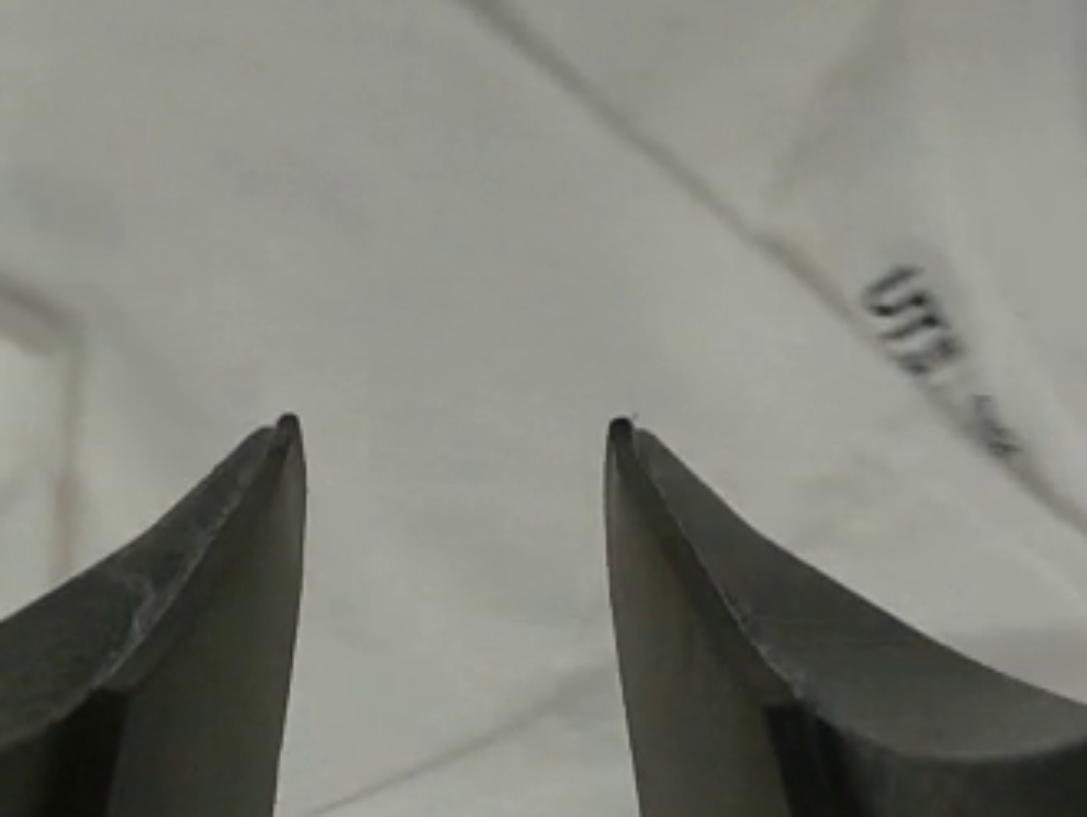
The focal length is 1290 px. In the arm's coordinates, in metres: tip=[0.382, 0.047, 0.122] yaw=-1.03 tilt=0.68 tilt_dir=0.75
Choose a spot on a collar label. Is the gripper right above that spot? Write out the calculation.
Collar label: at (937, 350)
Spot straight below the gripper: (547, 276)
Gap right in the picture ≈ 0.075 m
Gap up in the picture ≈ -0.013 m
Picture right, in the arm's axes = (cos(yaw), sin(yaw)) = (cos(-1.03), sin(-1.03)) = (0.515, -0.857)
Picture up, in the arm's axes = (-sin(yaw), cos(yaw)) = (0.857, 0.515)
Move = gap right · picture right + gap up · picture up = 0.075 · (0.515, -0.857) + (-0.013) · (0.857, 0.515) = (0.027, -0.071) m
New position = tip + move = (0.382, 0.047) + (0.027, -0.071) = (0.409, -0.024) m
Length of the move = √(0.027² + (-0.071)²) = 0.076 m
Lined up (within 0.02 m)? 0.076 ≥ 0.02, so no
